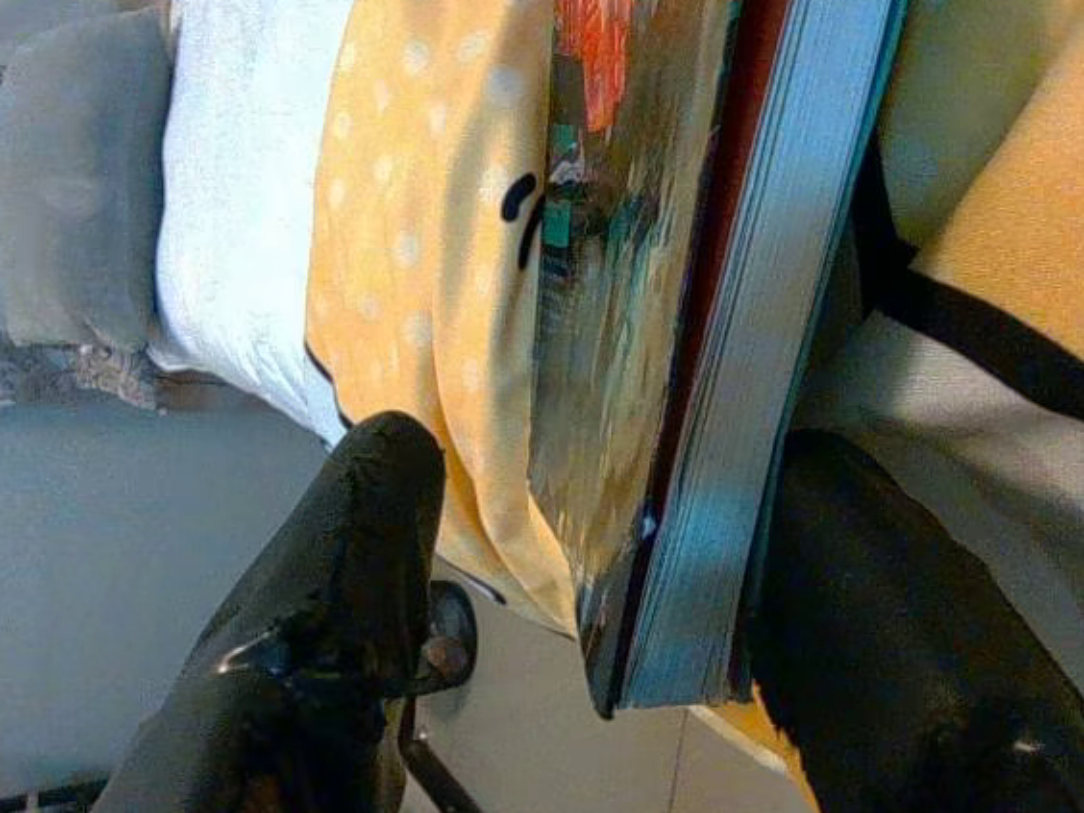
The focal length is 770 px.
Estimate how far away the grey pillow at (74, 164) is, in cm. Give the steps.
Real span ~ 37.5 cm
Edges: (64, 342), (84, 19)
Span in the image = sqrt((84 - 64)**2 + (342 - 19)**2) = 324 px
Distance from the camera = focal length * real span / span in the image = 770 * 37.5 / 324 = 89.1 cm
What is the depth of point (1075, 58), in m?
0.07
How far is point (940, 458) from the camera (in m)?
0.10
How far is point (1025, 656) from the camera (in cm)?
6.2
